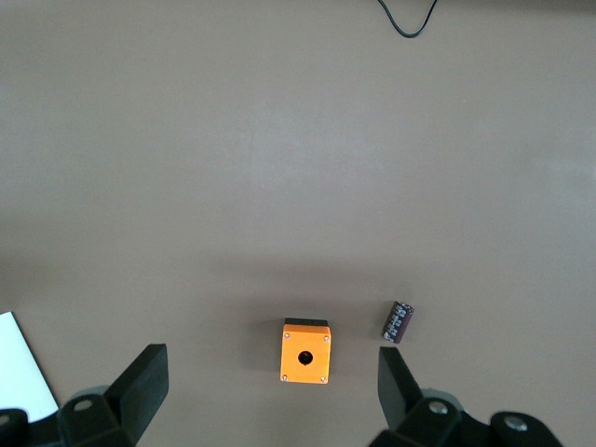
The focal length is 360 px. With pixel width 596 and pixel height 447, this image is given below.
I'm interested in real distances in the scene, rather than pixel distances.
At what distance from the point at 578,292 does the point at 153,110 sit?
75.8cm

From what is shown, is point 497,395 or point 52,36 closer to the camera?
point 52,36

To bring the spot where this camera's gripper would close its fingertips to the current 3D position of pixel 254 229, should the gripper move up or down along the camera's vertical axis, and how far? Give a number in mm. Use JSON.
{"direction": "up", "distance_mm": 52}

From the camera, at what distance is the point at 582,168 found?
57.8 centimetres

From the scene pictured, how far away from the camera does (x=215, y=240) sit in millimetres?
587

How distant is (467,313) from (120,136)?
635mm

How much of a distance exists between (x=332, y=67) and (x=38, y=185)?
0.510 meters

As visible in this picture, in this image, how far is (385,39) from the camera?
0.561m

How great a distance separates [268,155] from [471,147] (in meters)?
0.326

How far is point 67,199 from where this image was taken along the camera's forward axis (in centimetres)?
58.0

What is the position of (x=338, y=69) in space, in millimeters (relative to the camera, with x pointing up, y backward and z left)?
(245, -565, -60)

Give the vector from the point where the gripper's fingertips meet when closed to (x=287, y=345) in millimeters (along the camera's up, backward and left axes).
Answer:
(-122, -376, 9)

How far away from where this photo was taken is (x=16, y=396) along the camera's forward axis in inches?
21.74

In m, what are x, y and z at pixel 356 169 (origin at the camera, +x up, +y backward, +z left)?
(0.090, -0.578, -0.089)

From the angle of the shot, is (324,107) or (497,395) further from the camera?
(497,395)

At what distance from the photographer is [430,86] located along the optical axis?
567 millimetres

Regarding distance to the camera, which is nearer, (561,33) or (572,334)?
(561,33)

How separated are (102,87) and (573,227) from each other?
793 millimetres

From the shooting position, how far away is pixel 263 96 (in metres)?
0.568

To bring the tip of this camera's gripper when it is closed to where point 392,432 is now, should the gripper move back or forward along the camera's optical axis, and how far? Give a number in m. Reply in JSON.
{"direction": "back", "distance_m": 0.077}

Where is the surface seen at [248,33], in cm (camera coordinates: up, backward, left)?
(29.9, -56.0, 8.2)

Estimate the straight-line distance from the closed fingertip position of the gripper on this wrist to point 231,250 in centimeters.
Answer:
43.7

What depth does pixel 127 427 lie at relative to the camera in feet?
0.379

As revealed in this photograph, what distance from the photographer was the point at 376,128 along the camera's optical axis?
1.879 ft

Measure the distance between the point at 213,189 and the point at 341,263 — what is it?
0.782 feet
